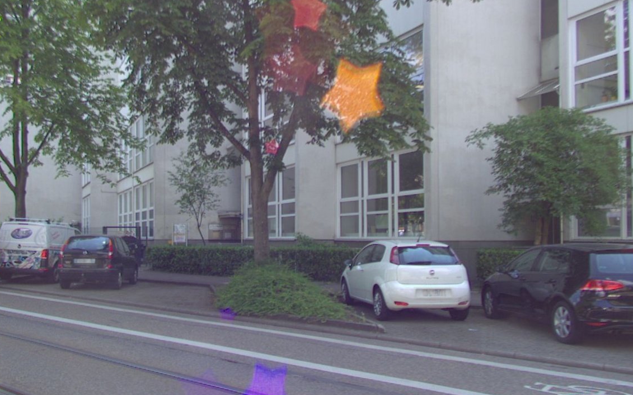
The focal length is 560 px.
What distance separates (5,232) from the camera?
1671cm

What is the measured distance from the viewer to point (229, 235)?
91.0 ft

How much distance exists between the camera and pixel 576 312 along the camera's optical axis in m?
8.38

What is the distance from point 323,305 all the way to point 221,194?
1851 centimetres

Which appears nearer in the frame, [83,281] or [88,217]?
[83,281]

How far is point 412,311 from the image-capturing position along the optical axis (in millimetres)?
10048

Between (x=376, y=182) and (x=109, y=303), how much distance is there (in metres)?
13.3

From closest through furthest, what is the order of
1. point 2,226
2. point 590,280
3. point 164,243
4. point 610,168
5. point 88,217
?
point 590,280 → point 610,168 → point 2,226 → point 164,243 → point 88,217

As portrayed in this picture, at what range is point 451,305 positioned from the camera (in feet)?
33.1

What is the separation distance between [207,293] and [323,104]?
268 inches

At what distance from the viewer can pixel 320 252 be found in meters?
18.1

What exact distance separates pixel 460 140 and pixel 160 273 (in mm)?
12751

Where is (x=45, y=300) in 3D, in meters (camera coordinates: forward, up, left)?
(13.35, -2.54, 6.89)

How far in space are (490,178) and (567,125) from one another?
11.9ft

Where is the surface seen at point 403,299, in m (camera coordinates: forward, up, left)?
(9.99, -1.75, -1.50)

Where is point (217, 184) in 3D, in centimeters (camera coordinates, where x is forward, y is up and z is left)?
(2361, 57, 424)

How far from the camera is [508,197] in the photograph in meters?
16.2

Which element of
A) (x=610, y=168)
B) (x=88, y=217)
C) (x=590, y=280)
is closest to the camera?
(x=590, y=280)

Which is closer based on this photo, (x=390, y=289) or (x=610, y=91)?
(x=390, y=289)

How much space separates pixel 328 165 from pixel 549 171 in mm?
9457

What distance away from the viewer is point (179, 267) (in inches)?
864

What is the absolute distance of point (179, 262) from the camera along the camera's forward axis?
21851 millimetres

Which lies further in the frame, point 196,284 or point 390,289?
point 196,284
